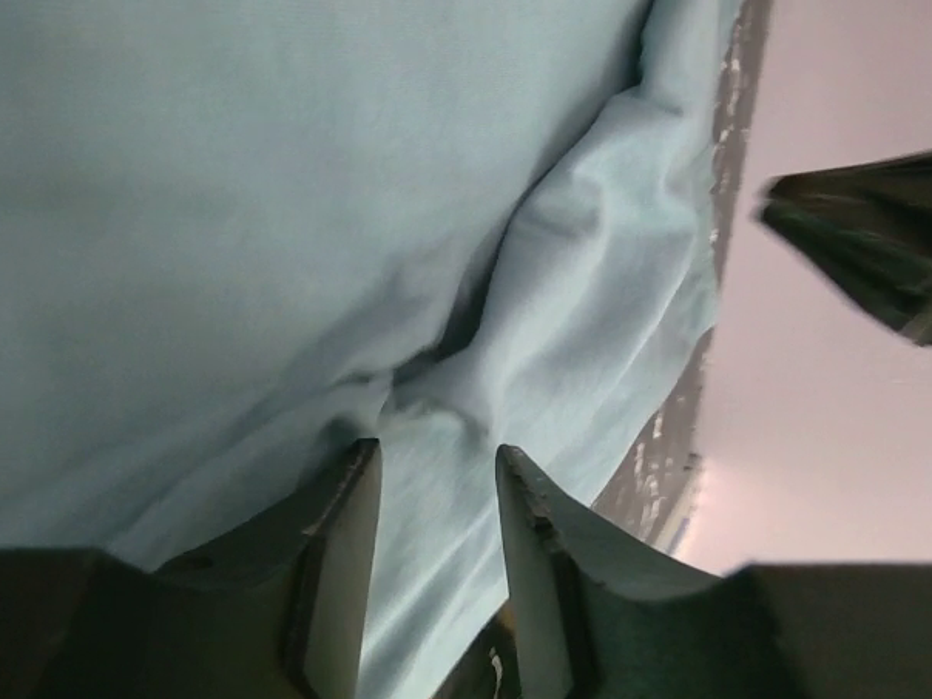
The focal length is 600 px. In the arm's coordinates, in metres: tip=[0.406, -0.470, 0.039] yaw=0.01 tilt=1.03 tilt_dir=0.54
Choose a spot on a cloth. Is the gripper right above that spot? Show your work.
Cloth: at (263, 232)
Going straight down, the gripper lands at: (375, 430)
Gap right in the picture ≈ -0.029 m
Gap up in the picture ≈ 0.056 m
Picture right, in the arm's axes = (cos(yaw), sin(yaw)) = (cos(0.01), sin(0.01)) = (1.000, 0.010)
Picture up, in the arm's axes = (-sin(yaw), cos(yaw)) = (-0.010, 1.000)
Move = gap right × picture right + gap up × picture up = -0.029 × (1.000, 0.010) + 0.056 × (-0.010, 1.000) = (-0.030, 0.056) m
Target = tip + move = (0.406, -0.470) + (-0.030, 0.056) = (0.376, -0.414) m
Length of the move = √((-0.030)² + 0.056²) = 0.064 m
Lined up (within 0.02 m)? 0.064 ≥ 0.02, so no
